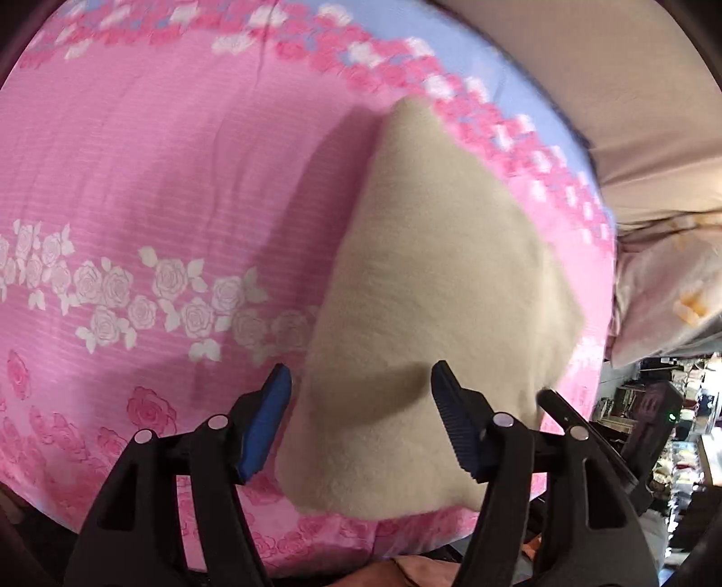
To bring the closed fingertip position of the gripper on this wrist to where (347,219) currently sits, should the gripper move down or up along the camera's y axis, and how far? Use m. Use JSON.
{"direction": "up", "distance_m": 0.091}

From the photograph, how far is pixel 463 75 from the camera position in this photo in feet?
0.84

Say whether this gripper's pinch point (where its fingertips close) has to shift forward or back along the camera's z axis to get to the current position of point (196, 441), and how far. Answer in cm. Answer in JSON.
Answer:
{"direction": "back", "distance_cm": 6.9}

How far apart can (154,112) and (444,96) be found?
28.4 cm

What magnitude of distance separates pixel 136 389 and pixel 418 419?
18.6 cm

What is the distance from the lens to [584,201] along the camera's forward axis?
1.292 feet

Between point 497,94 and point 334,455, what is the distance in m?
0.44

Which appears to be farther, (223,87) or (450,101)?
(450,101)

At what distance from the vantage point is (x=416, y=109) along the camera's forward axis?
0.17m

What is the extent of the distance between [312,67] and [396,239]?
176 millimetres

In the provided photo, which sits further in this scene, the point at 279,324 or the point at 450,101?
the point at 450,101

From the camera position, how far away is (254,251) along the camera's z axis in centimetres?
17.5

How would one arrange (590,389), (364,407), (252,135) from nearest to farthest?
(364,407) → (252,135) → (590,389)

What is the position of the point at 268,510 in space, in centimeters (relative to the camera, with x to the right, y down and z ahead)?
(-7.6, 17.6, 17.2)

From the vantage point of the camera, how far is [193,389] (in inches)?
6.27

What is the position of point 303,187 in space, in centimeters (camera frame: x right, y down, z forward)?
(-4.0, -7.7, 18.5)

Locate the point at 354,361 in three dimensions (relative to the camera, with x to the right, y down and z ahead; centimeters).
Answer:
(-0.3, 3.1, 13.3)

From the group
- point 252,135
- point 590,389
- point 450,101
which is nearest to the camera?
point 252,135

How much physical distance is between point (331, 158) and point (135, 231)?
151mm

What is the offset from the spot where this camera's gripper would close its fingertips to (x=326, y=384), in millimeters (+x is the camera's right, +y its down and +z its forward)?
(-17, 8, 2)

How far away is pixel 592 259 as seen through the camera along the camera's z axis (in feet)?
1.38

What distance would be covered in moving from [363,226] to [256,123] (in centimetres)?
11.6

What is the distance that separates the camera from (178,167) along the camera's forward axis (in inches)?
5.75

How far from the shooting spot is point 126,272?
0.14m

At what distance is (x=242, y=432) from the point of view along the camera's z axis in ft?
0.23

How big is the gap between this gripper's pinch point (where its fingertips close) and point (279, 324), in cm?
7.7
